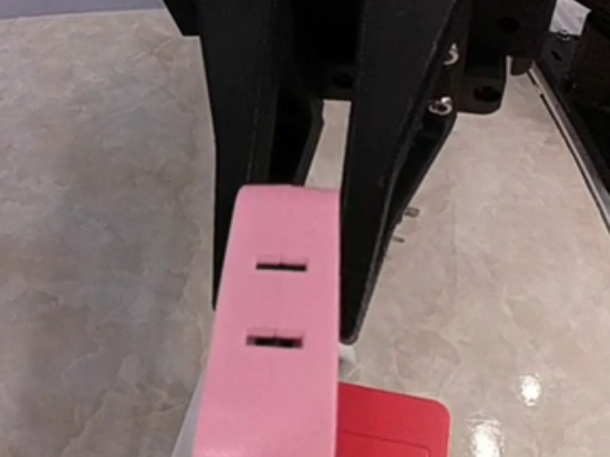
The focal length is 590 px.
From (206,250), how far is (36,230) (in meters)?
0.097

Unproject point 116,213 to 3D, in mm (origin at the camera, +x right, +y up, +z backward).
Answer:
(-103, 8, -312)

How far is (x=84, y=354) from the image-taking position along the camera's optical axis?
9.83 inches

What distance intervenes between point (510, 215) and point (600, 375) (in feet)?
0.355

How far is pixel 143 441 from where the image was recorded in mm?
223

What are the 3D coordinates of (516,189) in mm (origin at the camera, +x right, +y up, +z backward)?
(128, 23, -341)

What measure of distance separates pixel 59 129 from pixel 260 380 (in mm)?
340

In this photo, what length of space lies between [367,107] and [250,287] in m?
0.046

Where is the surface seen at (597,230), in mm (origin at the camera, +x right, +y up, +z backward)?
(173, -1, -321)

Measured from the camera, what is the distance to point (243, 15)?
114 mm

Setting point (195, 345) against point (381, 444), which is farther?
point (195, 345)

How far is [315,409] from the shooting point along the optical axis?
68 mm

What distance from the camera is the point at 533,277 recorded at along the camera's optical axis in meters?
0.295

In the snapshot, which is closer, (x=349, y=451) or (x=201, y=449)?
(x=201, y=449)

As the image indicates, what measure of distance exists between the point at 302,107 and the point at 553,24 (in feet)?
1.491

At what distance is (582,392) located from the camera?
0.247 meters

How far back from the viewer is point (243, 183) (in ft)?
0.365

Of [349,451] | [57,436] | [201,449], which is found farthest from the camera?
[57,436]

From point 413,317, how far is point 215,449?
0.722ft

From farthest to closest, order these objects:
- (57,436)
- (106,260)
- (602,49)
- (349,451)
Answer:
(602,49) > (106,260) > (57,436) > (349,451)

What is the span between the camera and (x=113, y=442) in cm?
22.2

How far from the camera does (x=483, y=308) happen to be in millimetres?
279

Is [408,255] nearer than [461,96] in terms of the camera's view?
No
